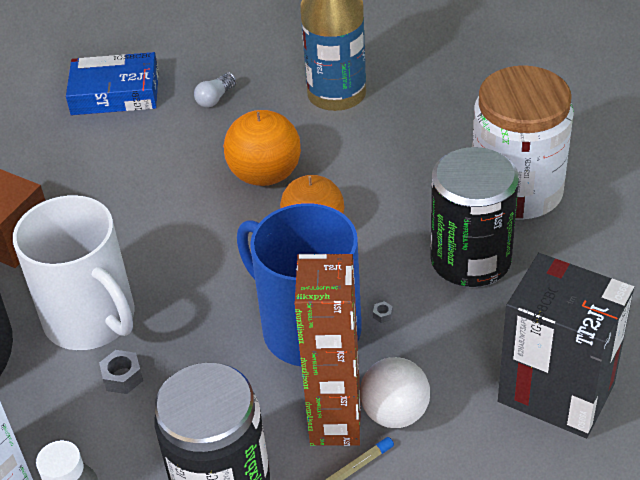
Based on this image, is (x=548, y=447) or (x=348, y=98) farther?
(x=348, y=98)

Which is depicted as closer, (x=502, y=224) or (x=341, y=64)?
(x=502, y=224)

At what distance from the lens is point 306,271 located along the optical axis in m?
0.845

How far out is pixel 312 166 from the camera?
1.186 metres

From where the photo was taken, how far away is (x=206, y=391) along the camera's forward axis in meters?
0.857

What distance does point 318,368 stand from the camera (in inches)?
34.55

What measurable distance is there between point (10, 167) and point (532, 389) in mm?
593

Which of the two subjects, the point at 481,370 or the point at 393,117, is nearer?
the point at 481,370

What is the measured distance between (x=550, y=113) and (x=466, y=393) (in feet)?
0.847

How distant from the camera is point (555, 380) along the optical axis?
0.912 metres

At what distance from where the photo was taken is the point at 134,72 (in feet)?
4.154

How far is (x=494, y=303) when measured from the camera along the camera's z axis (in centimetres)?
104.6

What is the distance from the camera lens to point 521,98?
3.445 feet

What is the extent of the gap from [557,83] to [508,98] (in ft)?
0.163

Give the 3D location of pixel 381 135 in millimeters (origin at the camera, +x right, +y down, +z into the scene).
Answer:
(64, -108, 1213)

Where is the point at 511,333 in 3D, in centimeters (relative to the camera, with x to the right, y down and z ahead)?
(14.7, 7.2, 90.2)

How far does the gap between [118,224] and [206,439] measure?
0.369 meters
